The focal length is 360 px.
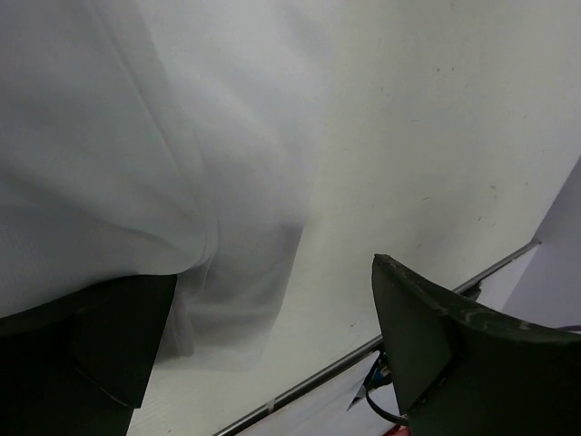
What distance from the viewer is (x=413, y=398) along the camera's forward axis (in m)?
0.10

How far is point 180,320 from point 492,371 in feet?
0.46

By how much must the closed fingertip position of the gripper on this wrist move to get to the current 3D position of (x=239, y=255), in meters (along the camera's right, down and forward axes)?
(-0.016, 0.000, 0.024)

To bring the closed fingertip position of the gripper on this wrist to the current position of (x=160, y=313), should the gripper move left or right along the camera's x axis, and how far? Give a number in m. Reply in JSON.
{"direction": "left", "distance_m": 0.041}

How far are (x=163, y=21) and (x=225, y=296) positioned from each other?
0.12 m

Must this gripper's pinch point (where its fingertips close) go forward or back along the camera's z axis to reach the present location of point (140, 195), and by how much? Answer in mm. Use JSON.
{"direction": "back", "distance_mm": 22}

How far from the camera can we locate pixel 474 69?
215 millimetres

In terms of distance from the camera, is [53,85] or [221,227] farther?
[221,227]

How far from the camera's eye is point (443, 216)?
297mm

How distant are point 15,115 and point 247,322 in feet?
0.48

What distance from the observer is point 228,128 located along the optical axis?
13.7cm

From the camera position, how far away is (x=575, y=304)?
1.803 ft

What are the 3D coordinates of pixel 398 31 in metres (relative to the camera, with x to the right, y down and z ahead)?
(0.053, -0.088, 0.163)

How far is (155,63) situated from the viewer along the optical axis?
4.31 inches

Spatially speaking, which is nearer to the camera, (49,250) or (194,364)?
(49,250)

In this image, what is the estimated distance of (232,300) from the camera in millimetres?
186

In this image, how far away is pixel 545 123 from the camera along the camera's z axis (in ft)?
1.08

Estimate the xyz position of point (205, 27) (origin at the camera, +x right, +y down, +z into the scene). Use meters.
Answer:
(-0.025, -0.062, 0.113)

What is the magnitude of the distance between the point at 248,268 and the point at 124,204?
73 millimetres

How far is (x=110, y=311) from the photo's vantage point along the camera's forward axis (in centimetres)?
9.7

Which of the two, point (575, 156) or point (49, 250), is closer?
point (49, 250)

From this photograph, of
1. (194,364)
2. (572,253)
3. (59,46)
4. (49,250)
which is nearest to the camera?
(59,46)

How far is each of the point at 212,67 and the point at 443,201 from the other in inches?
8.84

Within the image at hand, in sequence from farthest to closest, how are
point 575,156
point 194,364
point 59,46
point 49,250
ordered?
1. point 575,156
2. point 194,364
3. point 49,250
4. point 59,46

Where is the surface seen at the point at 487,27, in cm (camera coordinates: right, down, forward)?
(11.7, -11.1, 20.2)

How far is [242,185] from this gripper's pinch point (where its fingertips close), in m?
0.04

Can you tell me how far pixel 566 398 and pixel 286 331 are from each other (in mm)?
199
